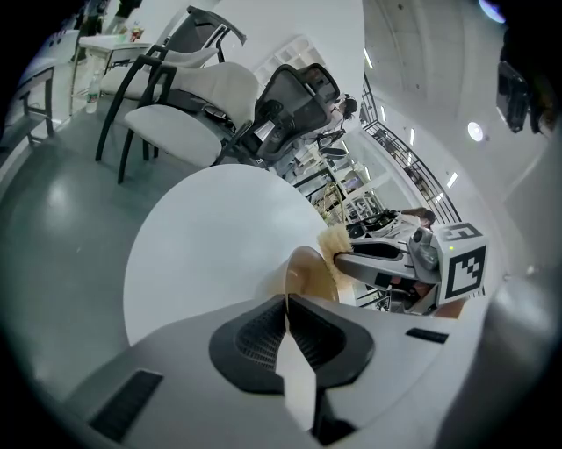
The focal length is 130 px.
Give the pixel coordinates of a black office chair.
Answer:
(294, 102)

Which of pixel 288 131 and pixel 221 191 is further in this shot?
pixel 288 131

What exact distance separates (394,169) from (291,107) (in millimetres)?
4399

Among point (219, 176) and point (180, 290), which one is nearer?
point (180, 290)

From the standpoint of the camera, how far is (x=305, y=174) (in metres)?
3.44

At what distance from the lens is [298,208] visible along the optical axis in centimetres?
32.3

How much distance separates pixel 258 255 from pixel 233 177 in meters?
0.12

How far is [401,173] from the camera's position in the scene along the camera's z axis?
123.08 inches

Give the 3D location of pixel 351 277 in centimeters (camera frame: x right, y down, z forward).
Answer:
(9.6, 7.1, 16.6)

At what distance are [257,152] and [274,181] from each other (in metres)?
0.87

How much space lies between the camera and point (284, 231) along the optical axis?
23.7cm

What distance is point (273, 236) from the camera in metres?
0.21

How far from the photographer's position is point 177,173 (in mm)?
787

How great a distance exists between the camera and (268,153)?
1021mm

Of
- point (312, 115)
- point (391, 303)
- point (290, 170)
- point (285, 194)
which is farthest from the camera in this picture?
point (290, 170)

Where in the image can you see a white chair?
[184,115]

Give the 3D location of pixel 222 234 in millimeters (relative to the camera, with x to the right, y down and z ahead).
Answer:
(-67, 9, 141)

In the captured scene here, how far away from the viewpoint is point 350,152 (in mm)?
4285

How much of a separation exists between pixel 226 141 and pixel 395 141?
5.50 meters
